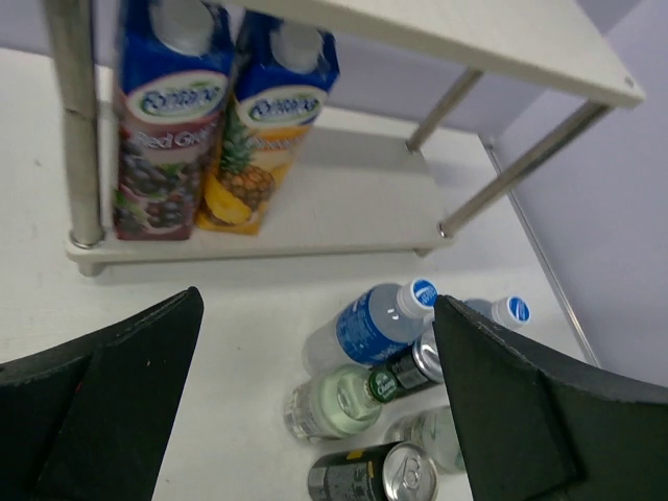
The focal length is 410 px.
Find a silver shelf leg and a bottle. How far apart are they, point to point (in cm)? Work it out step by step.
Silver shelf leg: at (590, 112), depth ≈ 41.2 cm
Bottle: at (379, 324), depth ≈ 35.9 cm
Gap in the image plane ≈ 30.3 cm
Depth gap = 41.2 - 35.9 = 5.3 cm
Total distance = sqrt(gap in the image plane^2 + depth gap^2) = sqrt(30.3^2 + 5.3^2) = 30.8 cm
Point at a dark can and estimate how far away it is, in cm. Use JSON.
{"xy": [390, 472], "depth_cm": 32.0}
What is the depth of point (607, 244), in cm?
75.8
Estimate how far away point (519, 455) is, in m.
0.082
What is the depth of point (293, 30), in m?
0.270
